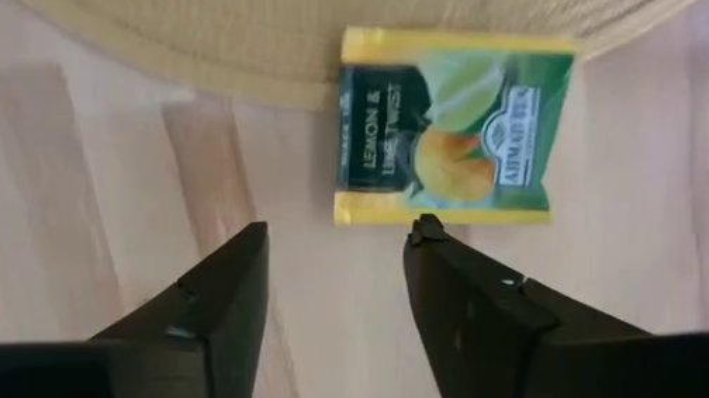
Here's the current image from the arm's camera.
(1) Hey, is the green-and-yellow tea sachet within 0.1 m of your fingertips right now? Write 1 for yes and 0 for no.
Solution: 1
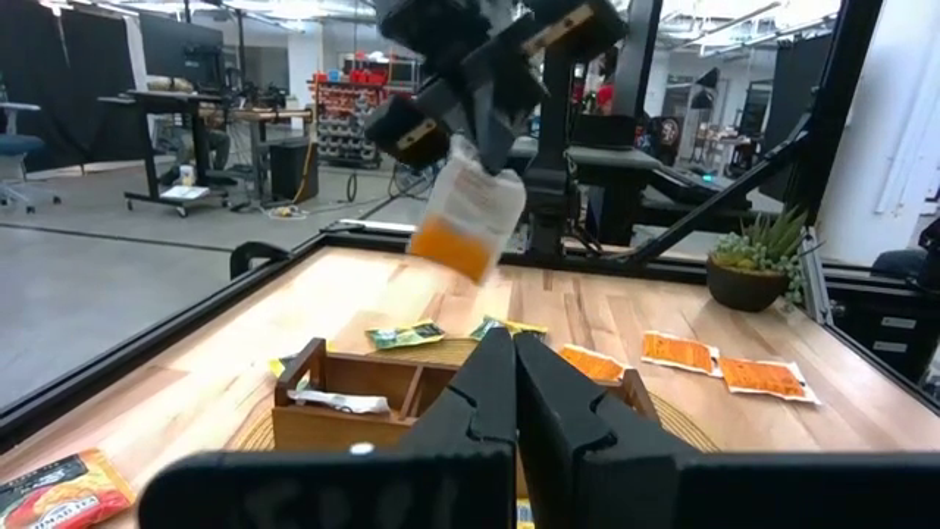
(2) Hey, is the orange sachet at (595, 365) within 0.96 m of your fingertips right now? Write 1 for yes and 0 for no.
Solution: 1
